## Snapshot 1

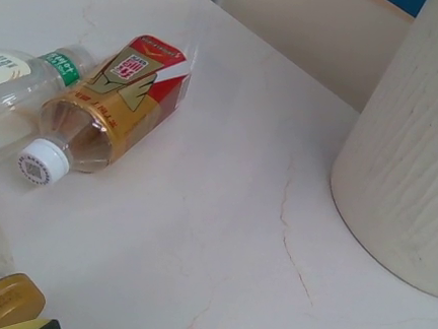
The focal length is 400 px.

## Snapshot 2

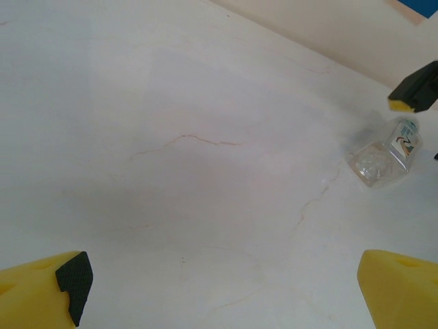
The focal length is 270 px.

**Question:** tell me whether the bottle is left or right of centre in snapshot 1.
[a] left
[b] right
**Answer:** [a] left

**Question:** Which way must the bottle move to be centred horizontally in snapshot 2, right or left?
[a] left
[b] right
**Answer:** [a] left

